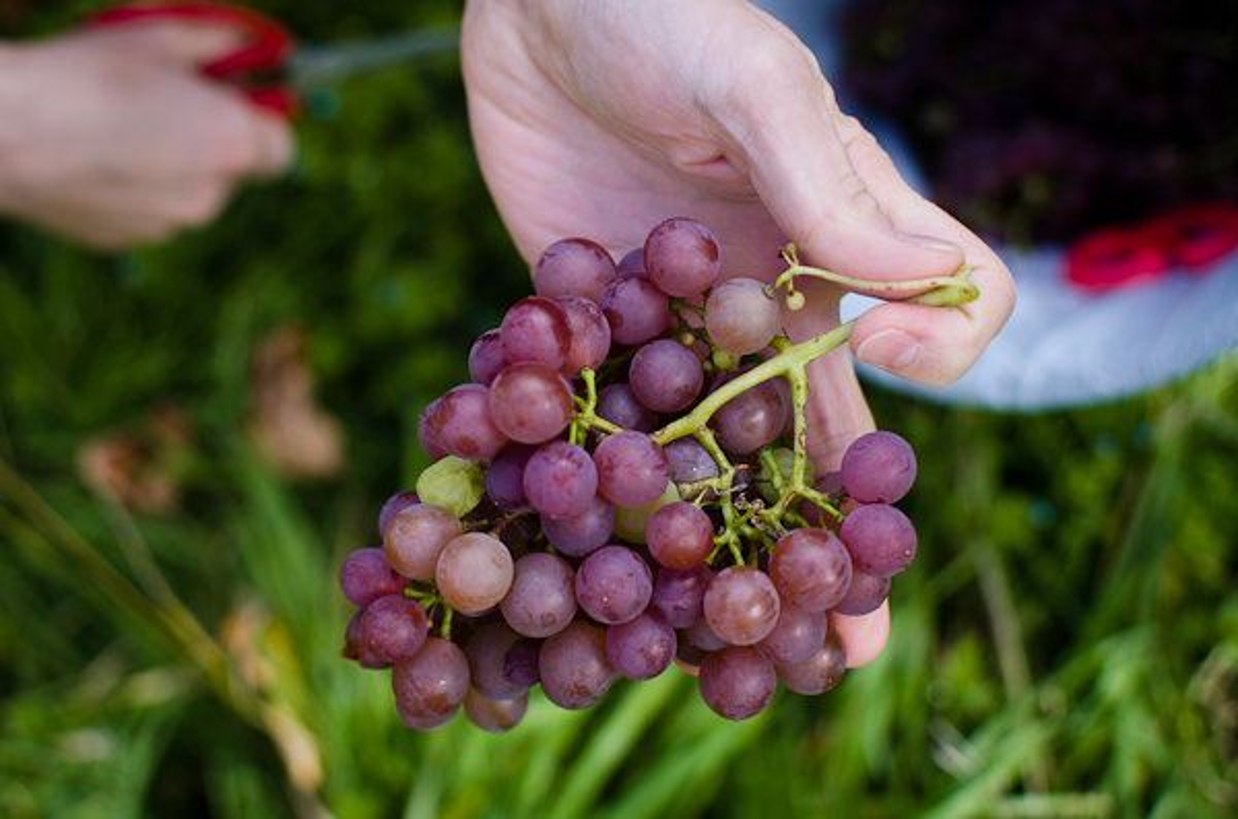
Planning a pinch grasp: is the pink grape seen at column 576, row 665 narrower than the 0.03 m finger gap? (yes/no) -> yes
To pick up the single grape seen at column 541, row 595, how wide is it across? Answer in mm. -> roughly 18 mm
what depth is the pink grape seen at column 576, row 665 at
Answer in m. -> roughly 0.213 m
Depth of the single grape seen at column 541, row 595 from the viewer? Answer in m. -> roughly 0.206 m
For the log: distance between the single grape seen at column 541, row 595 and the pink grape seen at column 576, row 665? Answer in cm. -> roughly 1.9 cm
